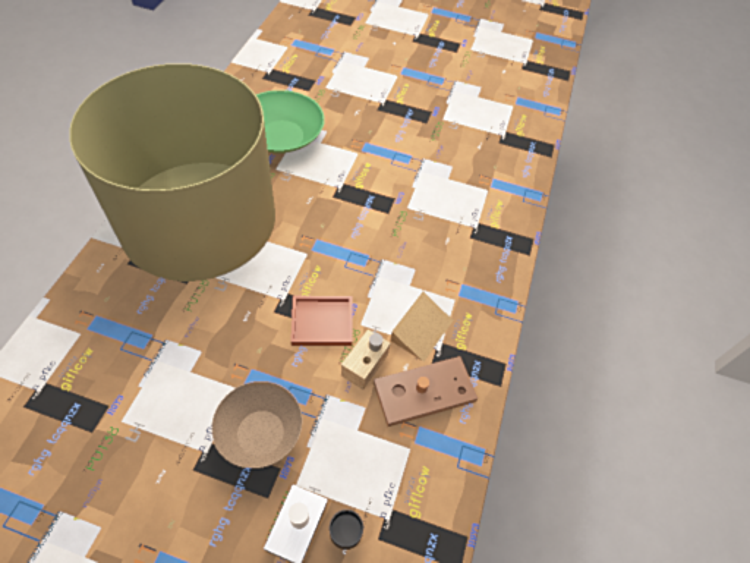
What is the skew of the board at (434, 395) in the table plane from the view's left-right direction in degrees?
17
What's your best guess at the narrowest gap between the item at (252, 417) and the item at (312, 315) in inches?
3.3
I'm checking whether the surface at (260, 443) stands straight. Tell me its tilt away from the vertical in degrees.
90
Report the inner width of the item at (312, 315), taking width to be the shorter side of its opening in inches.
2.7
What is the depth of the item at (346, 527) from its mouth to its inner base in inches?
1.0
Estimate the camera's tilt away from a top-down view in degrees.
34
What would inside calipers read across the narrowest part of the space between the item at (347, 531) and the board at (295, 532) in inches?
0.6
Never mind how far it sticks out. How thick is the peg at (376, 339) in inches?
0.7
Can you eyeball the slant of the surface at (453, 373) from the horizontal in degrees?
1
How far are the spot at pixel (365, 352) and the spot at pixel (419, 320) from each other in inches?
4.2
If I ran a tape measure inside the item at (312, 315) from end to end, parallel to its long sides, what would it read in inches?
3.2
